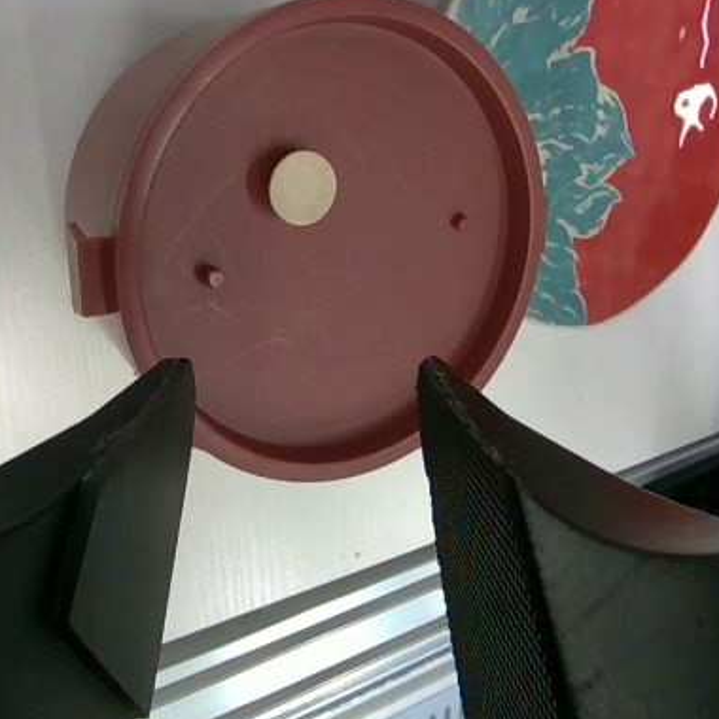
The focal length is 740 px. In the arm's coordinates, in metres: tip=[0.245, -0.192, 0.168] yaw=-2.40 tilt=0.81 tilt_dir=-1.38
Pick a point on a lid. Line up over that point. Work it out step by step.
Lid: pixel (330, 214)
Where the gripper would land: (190, 309)
Gap right in the picture: about 0.044 m
Gap up in the picture: about 0.025 m
Picture right, in the arm's axes = (cos(yaw), sin(yaw)) = (cos(-2.40), sin(-2.40)) = (-0.737, -0.675)
Picture up, in the arm's axes = (-sin(yaw), cos(yaw)) = (0.675, -0.737)
Move = gap right * picture right + gap up * picture up = 0.044 * (-0.737, -0.675) + 0.025 * (0.675, -0.737) = (-0.016, -0.048) m
Target = tip + move = (0.245, -0.192) + (-0.016, -0.048) = (0.229, -0.240) m
Distance to move = sqrt((-0.016)^2 + (-0.048)^2) = 0.051 m
Lined up before the move (within 0.02 m)? 0.051 >= 0.02, so no
